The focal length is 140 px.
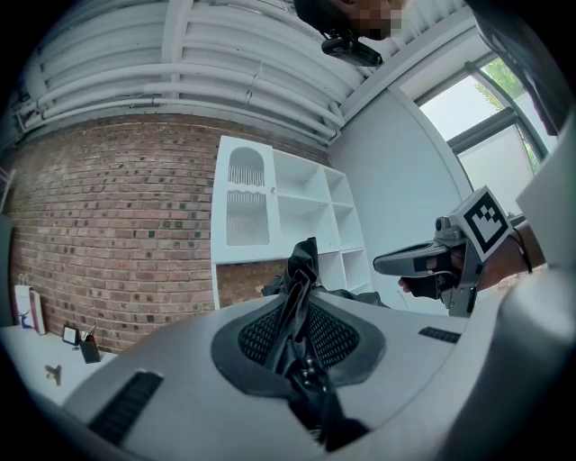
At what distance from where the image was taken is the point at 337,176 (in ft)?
3.591

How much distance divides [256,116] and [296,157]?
2.182 ft

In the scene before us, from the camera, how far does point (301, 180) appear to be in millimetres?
1095

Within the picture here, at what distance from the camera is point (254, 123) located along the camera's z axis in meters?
1.139

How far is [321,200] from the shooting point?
33.49 inches

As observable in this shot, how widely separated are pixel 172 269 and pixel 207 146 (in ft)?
2.958

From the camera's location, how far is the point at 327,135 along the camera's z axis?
132.7cm

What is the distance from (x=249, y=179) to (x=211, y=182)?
1.291 ft

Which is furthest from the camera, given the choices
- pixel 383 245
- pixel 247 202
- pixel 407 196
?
pixel 383 245

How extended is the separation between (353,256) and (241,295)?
85.5cm

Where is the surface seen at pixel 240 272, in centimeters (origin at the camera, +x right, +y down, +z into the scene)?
(-29.0, 26.3, 77.1)

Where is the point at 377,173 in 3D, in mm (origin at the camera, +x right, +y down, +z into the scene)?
(874, -547, 1154)

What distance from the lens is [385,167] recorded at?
1.076 metres

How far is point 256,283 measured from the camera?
802mm

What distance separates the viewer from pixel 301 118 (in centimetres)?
109.3

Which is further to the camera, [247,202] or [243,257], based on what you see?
[247,202]

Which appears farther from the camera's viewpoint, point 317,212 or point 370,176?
point 370,176
